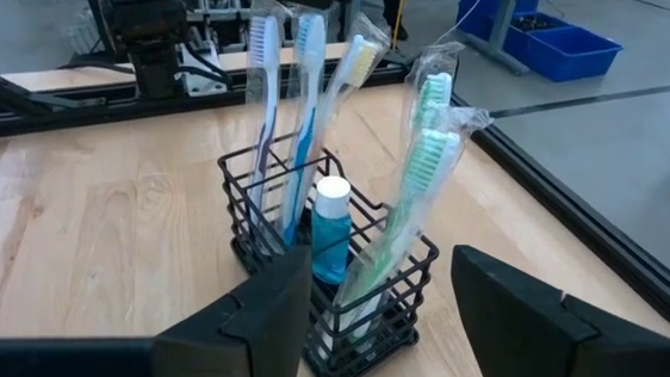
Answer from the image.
Question: how far the point at <157, 177> from the point at <335, 183>
A: 136.7cm B: 24.9cm C: 77.5cm D: 43.9cm
Answer: B

Question: how far the point at <391, 155> from the point at <428, 195>
A: 44.5cm B: 95.6cm C: 30.4cm D: 65.2cm
Answer: C

Question: how far the point at <181, 228> from the point at <574, 17>
A: 448.6cm B: 765.1cm C: 263.0cm
Answer: A

Question: Give me the range from the camera to the point at <428, 195>.
A: 15.8cm B: 9.2cm
Answer: A

Question: Quick one: the point at <391, 155> nearer the lens than the point at <574, 17>?
A: Yes B: No
Answer: A

